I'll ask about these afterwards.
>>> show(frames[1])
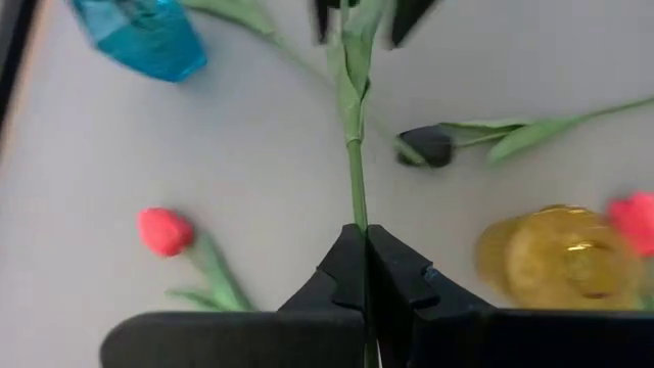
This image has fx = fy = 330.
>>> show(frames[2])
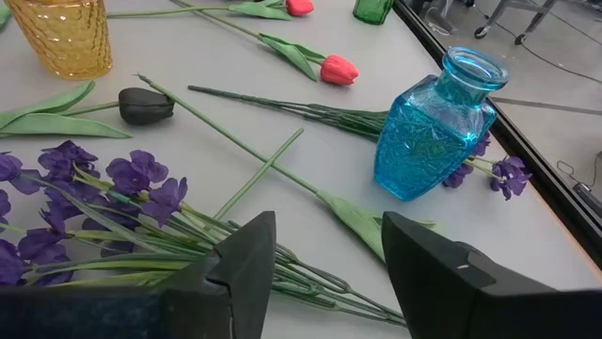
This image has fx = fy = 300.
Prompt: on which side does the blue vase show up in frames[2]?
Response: right

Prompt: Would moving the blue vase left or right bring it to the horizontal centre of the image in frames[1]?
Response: right

